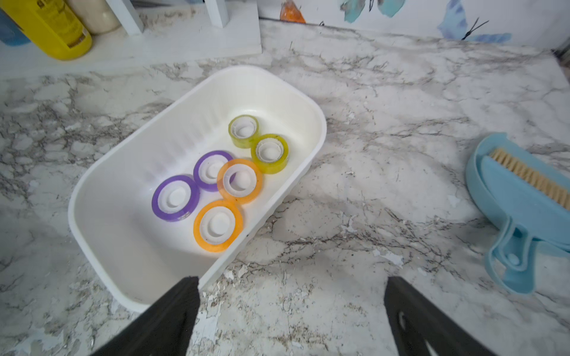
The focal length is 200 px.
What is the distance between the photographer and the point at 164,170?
25.0 cm

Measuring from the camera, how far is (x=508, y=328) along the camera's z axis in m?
0.189

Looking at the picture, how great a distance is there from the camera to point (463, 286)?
0.204 m

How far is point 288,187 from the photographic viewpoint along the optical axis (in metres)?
0.185

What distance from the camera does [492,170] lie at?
9.28 inches

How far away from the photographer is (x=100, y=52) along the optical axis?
34.1 cm

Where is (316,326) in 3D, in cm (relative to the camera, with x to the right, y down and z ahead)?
(2.9, 13.4, 19.2)

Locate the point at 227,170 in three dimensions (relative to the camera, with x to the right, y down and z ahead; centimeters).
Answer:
(-7.1, -0.7, 24.0)

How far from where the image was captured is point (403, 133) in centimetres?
28.2

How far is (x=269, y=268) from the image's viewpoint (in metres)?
0.214

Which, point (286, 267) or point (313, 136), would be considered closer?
point (286, 267)

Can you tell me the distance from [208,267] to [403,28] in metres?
0.512

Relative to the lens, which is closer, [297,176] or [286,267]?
[297,176]

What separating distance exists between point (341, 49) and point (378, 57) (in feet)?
0.217

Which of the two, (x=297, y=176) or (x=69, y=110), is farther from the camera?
(x=69, y=110)

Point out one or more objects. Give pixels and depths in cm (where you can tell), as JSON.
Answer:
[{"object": "brush", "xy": [524, 200]}, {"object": "storage box", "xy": [123, 215], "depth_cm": 21.5}]

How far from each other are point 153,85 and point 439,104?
1.489 ft

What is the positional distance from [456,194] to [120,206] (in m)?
0.388
